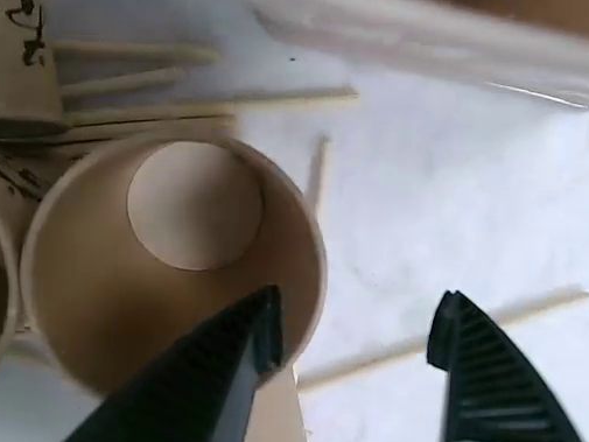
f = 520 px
Query: Estimate, in the real 3D scene, the distance from point <498, 415> to point <180, 0>. Give it in cm. Answer in JSON.
Result: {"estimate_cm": 17.3}
Query: How much distance separates the camera from point <180, 0> (cm)? Answer in JSON.
Result: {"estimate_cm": 19.5}
Query: Give me the range from the camera to point <498, 415>. Give it in cm. Answer in JSON.
Result: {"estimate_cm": 8.8}
Query: ok so point <219, 290> and point <351, 429>, which one is further away from the camera in this shot
Answer in JSON.
Result: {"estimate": "point <351, 429>"}
Query: distance camera point <223, 181>
Give it in cm. Answer in JSON.
Result: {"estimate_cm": 20.9}
